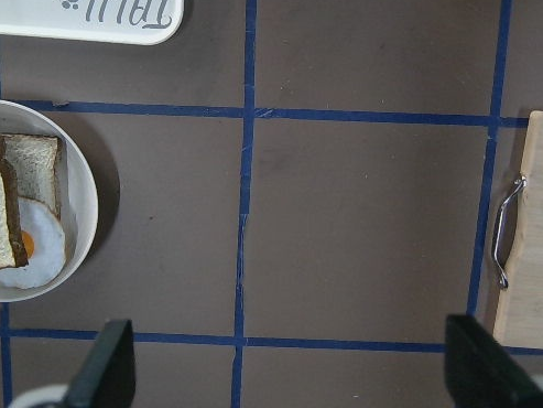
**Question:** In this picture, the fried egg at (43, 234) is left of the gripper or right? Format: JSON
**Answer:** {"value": "left"}

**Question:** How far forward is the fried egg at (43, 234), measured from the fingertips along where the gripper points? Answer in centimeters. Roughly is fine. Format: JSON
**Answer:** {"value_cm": 33}

